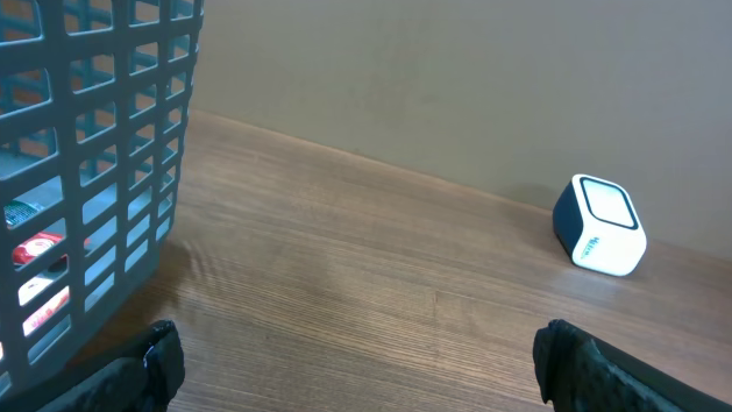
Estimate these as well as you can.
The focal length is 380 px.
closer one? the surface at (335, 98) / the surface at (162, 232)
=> the surface at (162, 232)
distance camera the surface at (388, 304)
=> 35.6 cm
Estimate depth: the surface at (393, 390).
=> 28.3 cm
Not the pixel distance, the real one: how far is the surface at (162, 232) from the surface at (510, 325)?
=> 32.9 cm
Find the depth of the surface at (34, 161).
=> 32.5 cm
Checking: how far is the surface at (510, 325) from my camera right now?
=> 37.2 cm
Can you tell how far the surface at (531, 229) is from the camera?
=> 55.3 cm
